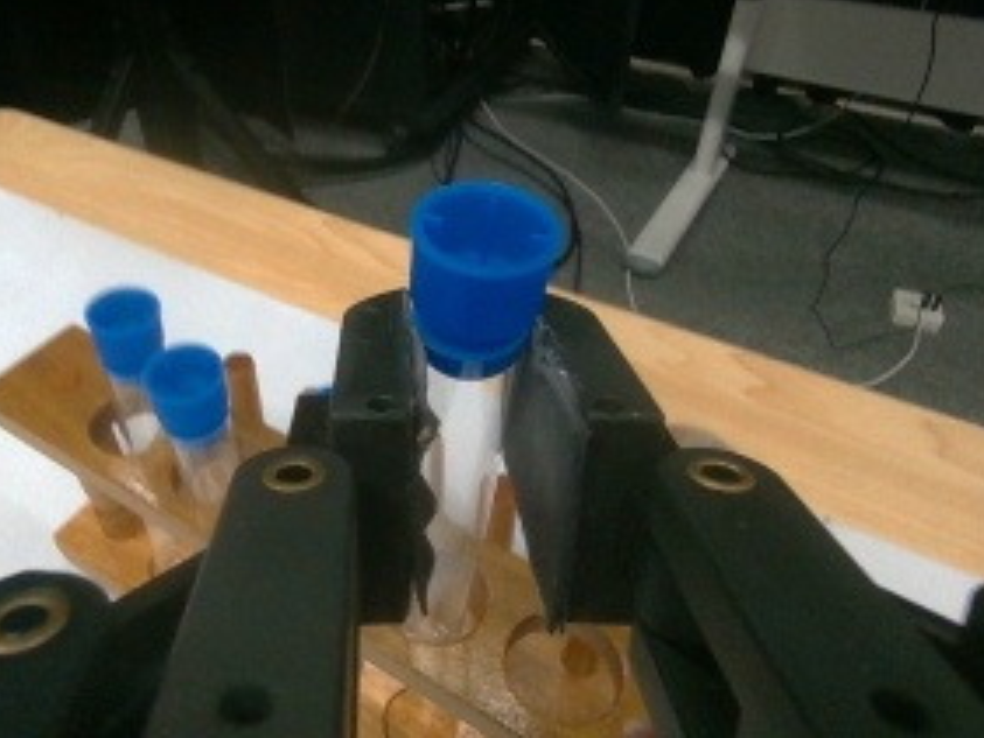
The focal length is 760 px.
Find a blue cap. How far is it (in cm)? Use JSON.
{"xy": [484, 225], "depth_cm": 7.3}
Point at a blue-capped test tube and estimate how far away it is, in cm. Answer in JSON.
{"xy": [124, 313], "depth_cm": 17.0}
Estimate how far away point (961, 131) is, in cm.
171.8
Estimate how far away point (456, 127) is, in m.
1.80
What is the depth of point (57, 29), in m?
1.40
